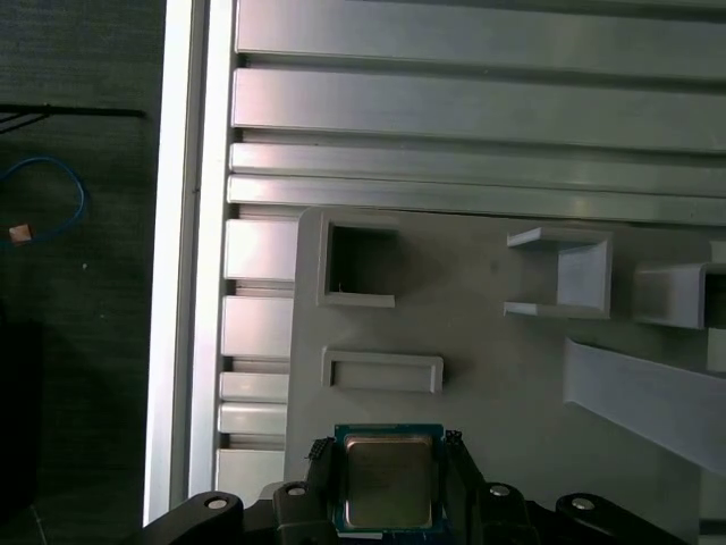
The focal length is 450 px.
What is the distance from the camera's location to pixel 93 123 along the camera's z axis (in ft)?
3.547

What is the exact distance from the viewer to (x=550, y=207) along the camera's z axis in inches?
9.36

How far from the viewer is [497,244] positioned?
23.1cm

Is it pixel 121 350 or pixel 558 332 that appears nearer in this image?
pixel 558 332

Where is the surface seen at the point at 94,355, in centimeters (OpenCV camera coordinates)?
(-64.1, 18.6, 105.9)

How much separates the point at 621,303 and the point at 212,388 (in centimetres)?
21.8

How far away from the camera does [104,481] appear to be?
41.54 inches

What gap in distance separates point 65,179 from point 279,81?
1091mm

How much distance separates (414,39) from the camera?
0.777 ft

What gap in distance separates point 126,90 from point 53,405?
2.548 feet

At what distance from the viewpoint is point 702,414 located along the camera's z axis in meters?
0.144

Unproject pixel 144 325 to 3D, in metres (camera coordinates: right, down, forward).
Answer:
(-0.523, 0.113, 1.065)

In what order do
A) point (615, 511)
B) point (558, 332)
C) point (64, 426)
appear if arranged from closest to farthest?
point (615, 511)
point (558, 332)
point (64, 426)

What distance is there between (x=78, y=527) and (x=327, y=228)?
4.110 ft

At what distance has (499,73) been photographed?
23.9cm

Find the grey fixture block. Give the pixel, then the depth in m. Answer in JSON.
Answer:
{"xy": [488, 376], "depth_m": 0.229}

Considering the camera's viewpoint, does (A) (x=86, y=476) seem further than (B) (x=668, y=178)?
Yes

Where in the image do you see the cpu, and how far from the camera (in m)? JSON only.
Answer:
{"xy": [386, 483], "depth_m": 0.144}

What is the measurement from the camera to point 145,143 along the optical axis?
42.52 inches
